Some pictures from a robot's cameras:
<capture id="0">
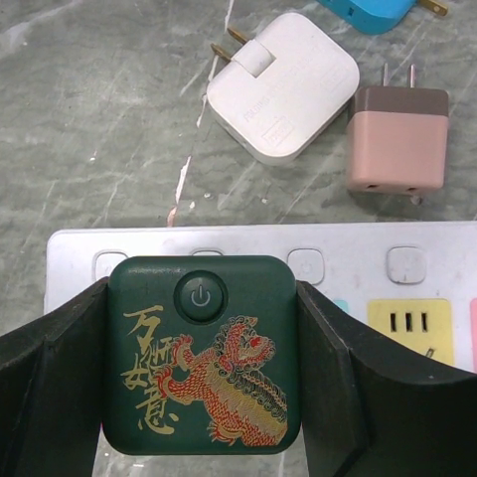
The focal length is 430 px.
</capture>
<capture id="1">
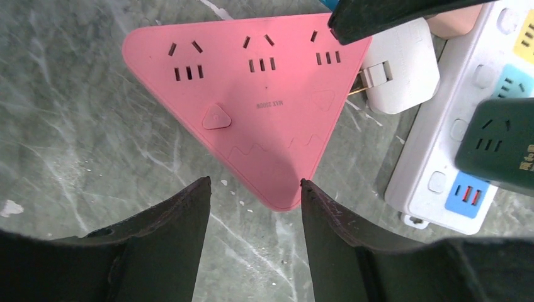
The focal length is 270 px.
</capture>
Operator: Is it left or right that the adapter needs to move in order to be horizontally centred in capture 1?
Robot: left
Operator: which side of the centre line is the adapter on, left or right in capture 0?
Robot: right
